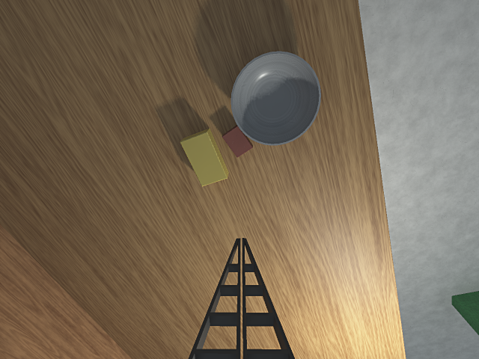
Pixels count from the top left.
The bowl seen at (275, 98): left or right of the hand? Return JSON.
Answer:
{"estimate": "right"}
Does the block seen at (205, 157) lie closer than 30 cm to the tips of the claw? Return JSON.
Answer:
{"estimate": true}
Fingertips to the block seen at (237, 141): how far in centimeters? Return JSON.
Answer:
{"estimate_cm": 25.9}
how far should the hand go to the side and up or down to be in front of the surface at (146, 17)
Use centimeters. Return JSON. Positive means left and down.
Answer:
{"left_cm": 14.9, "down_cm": -21.0}
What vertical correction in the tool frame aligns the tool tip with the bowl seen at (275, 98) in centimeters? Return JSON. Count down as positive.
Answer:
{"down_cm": -9.1}
